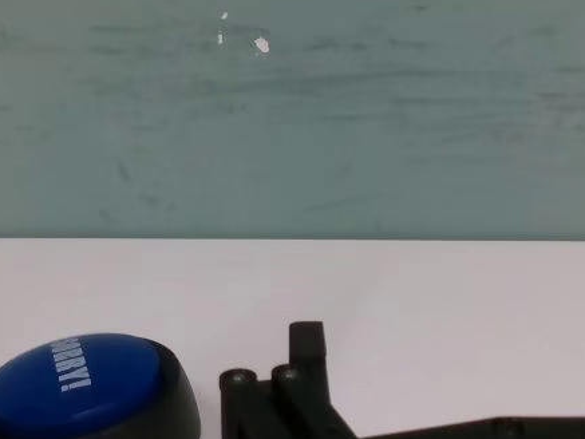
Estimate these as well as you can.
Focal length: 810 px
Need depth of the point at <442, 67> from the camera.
Close to 462mm.
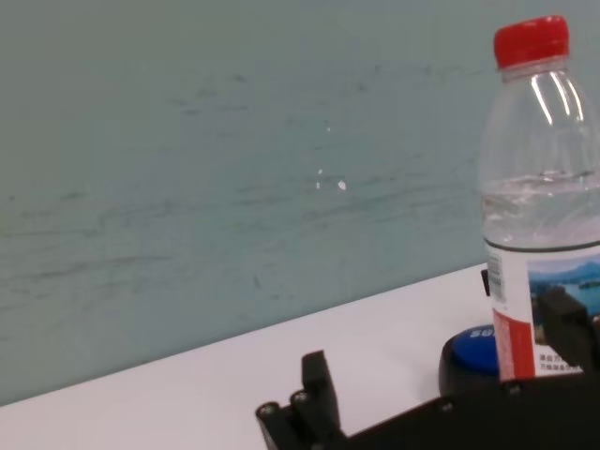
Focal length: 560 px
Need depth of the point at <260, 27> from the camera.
Close to 516mm.
